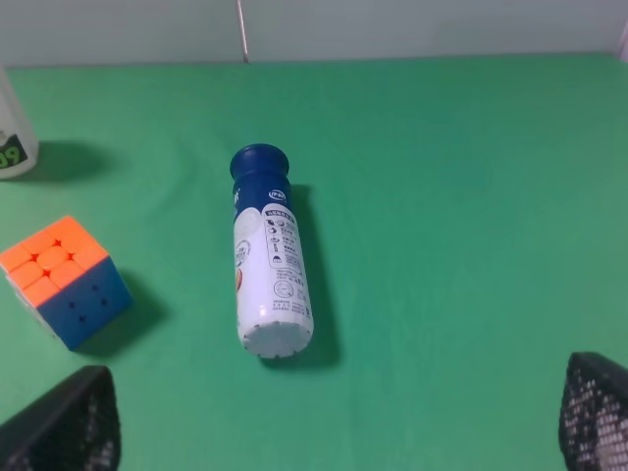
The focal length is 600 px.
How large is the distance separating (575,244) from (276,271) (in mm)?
241

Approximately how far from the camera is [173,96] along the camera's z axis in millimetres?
615

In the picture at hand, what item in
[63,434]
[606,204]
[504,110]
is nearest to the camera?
[63,434]

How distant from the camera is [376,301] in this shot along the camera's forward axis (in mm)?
432

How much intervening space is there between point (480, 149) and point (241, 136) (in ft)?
0.73

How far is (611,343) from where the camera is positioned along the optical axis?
405mm

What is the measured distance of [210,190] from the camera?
51.9 cm

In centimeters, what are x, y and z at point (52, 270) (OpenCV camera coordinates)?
(-16.6, 2.1, 38.1)

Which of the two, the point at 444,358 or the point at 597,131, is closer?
the point at 444,358

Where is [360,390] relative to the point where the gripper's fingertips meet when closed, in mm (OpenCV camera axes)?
(26, 68, 264)

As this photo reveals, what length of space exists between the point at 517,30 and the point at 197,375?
1.625 ft

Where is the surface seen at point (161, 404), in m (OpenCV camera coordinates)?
(-0.098, 0.106, 0.381)

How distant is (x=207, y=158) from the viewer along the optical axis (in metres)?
0.55

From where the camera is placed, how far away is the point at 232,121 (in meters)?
0.59

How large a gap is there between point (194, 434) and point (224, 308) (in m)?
0.10

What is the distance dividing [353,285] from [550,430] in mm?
160

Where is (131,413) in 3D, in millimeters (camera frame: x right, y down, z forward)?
(-115, 111, 377)

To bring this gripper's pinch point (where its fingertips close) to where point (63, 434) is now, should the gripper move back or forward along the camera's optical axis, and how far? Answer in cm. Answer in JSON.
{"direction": "back", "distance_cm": 2.4}

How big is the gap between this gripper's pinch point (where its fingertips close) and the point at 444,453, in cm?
26.4

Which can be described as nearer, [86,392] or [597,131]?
[86,392]

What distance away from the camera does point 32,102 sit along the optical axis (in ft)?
2.00

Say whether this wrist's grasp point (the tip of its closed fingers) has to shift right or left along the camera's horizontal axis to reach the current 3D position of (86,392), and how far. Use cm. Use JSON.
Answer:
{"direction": "left", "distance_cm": 4.2}

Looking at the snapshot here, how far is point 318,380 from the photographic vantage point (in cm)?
38.9

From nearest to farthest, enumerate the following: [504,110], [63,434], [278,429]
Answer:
[63,434] < [278,429] < [504,110]

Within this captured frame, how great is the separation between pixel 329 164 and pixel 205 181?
0.365 ft

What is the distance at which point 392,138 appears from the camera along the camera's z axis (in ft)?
1.85
